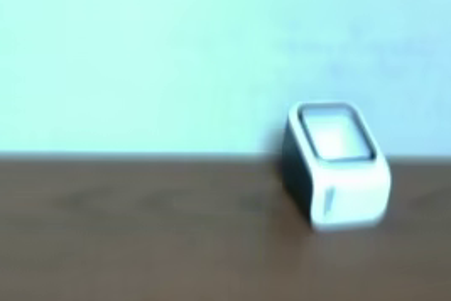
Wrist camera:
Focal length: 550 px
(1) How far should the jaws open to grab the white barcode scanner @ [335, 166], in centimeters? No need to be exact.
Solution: Around 12 centimeters across.
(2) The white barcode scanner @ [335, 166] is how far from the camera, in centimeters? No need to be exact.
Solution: Close to 55 centimeters.
